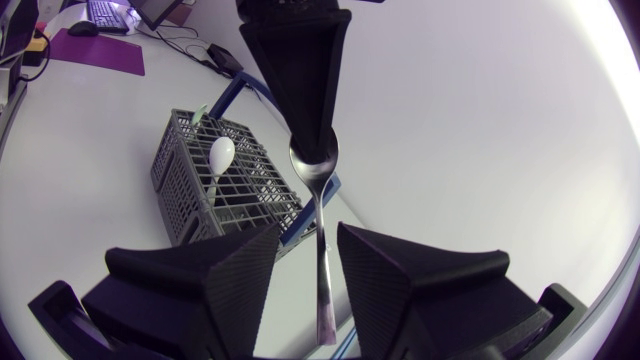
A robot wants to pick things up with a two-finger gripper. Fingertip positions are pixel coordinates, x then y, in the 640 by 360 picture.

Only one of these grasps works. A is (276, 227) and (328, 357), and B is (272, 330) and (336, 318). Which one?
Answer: B

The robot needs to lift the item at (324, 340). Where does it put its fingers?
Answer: [[286, 294], [315, 289]]

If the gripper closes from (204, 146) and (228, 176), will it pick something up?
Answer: Yes

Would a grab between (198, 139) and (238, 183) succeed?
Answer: Yes

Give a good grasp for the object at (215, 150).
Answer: [[208, 148], [227, 173]]

